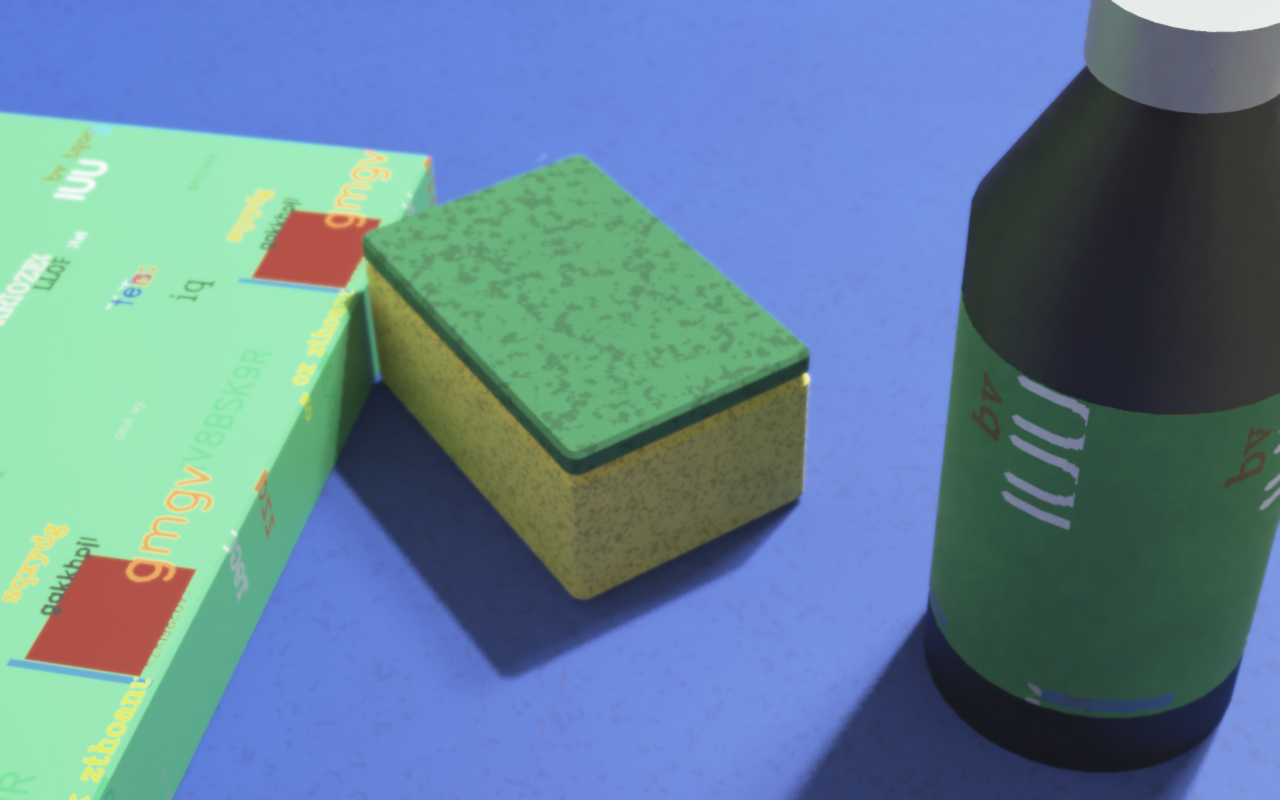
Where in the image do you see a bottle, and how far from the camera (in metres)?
(1117, 398), 0.294 metres

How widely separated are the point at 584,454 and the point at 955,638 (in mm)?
74

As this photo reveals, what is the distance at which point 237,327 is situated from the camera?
40.9cm

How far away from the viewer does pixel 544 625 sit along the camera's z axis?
1.242 feet

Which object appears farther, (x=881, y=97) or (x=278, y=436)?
(x=881, y=97)

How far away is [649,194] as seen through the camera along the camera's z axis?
48.9 cm

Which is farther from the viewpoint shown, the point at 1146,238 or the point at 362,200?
the point at 362,200

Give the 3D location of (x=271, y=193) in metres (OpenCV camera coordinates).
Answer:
(-0.084, -0.047, 0.446)

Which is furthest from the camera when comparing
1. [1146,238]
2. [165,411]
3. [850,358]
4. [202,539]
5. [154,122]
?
[154,122]

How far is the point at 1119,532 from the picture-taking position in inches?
12.23

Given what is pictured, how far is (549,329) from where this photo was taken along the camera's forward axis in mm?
384

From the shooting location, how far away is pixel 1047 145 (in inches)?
11.60

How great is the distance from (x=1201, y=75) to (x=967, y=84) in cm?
25.7

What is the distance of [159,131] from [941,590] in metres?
0.23

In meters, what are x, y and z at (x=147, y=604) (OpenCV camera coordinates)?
(-0.088, 0.036, 0.348)

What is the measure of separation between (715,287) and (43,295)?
0.475 ft

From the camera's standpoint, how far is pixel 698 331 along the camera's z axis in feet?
1.26

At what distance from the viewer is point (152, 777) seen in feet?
1.11
